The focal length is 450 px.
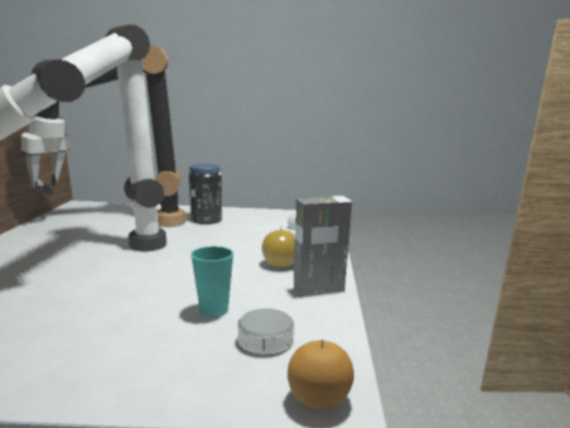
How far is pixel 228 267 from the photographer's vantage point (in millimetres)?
720

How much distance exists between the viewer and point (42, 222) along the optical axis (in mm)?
1204

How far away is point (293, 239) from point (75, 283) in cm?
42.5

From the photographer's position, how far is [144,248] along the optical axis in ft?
3.326

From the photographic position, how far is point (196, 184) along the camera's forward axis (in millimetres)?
1195

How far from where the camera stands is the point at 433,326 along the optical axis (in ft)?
6.631

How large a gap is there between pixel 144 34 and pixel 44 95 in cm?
25.8

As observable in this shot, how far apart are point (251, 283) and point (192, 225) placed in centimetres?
40.8

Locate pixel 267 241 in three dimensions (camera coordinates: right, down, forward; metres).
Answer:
(-0.035, 0.058, 0.924)

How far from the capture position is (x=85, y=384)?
56.5cm

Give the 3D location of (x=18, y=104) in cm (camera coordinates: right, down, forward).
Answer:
(-42.0, -17.1, 74.3)

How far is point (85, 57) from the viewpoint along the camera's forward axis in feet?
2.620

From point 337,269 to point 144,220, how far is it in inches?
18.08

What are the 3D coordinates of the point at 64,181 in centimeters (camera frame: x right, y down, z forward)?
(-66.1, -9.5, 139.1)

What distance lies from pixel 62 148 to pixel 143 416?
0.842 m

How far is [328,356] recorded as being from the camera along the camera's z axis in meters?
0.507

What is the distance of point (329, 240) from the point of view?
804 millimetres

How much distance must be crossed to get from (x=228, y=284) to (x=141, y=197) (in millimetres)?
363
